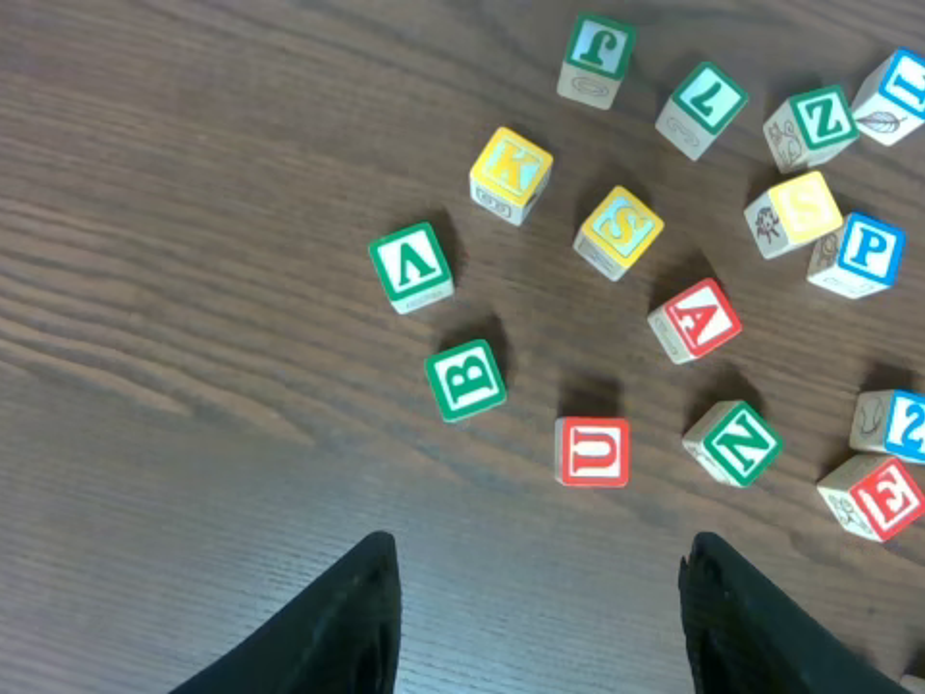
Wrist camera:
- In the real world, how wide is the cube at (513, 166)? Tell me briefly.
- Approximately 3.3 cm.
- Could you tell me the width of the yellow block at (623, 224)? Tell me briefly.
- About 2.9 cm, judging by the image.
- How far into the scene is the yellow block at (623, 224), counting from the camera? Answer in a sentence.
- That's 29.5 cm.
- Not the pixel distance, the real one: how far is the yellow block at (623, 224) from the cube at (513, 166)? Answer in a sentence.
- My estimate is 5.8 cm.
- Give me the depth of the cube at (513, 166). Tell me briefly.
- Estimated at 29.4 cm.
